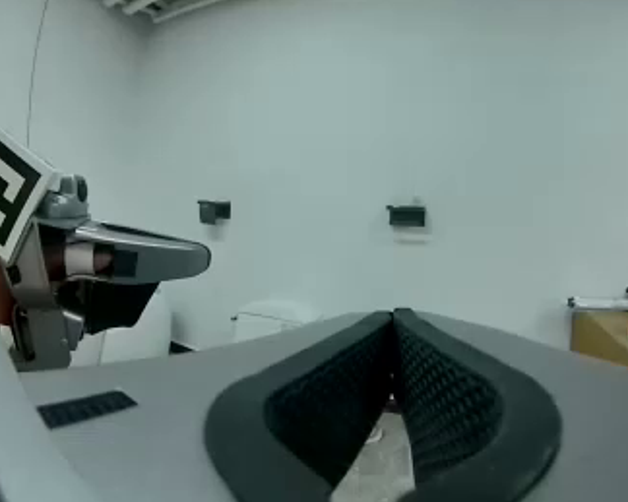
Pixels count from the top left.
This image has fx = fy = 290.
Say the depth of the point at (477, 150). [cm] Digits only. 114.9
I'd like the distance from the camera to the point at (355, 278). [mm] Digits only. 1517
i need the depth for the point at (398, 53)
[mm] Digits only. 1228
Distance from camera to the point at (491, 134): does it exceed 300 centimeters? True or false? false
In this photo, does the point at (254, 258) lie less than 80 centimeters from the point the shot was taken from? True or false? false
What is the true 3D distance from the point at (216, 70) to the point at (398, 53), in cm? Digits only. 124.8
